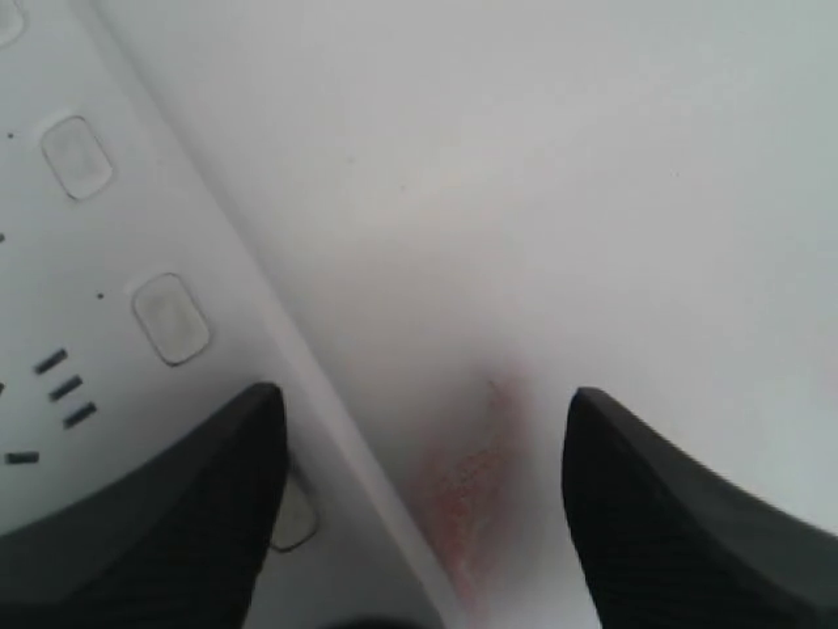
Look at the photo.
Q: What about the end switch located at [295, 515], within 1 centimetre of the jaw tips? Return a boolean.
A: false
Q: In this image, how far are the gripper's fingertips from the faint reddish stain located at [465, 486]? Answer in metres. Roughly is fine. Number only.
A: 0.02
